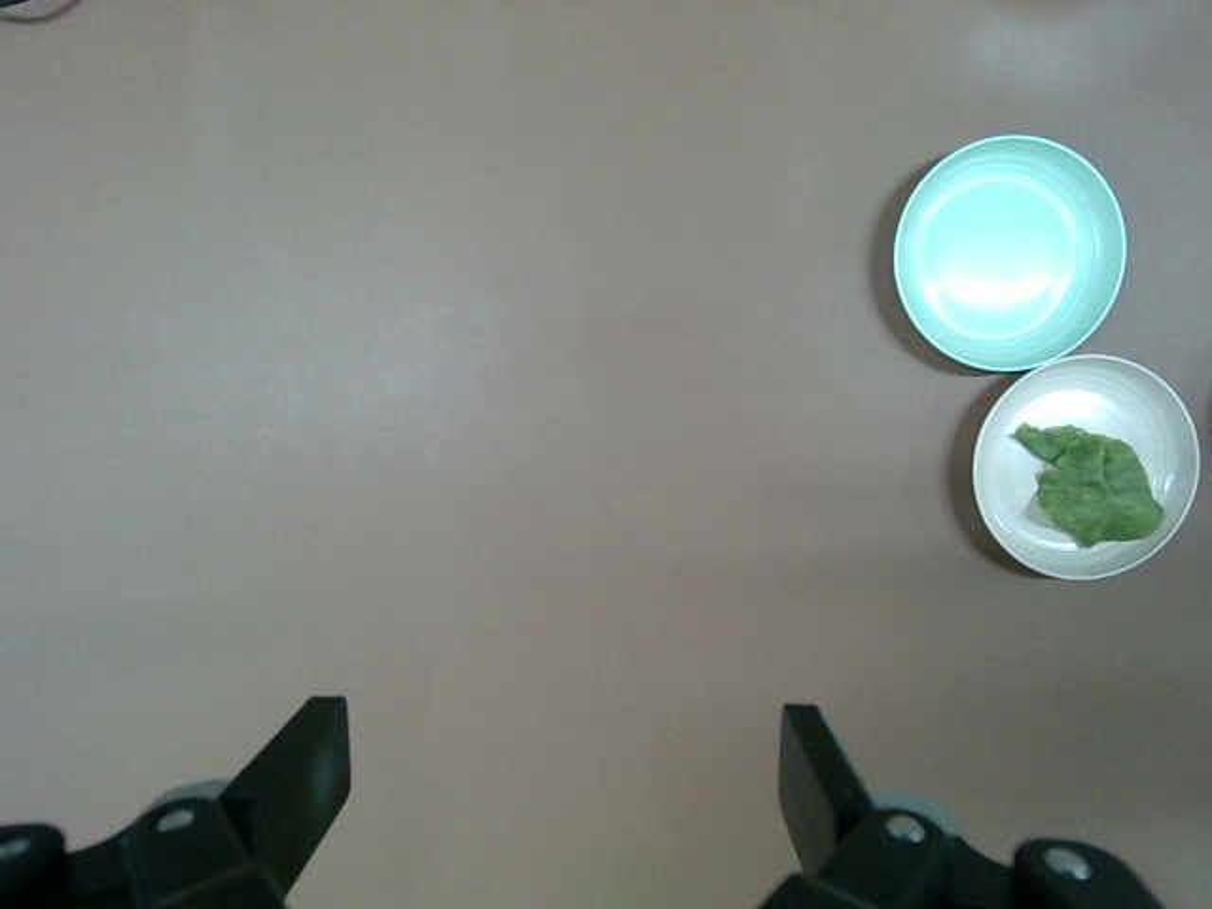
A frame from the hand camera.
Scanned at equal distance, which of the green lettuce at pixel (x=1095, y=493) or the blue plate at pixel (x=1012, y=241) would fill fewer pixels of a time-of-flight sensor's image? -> the green lettuce
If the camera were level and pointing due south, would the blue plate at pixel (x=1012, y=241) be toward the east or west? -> west
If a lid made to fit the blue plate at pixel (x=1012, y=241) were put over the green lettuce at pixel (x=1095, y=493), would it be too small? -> no
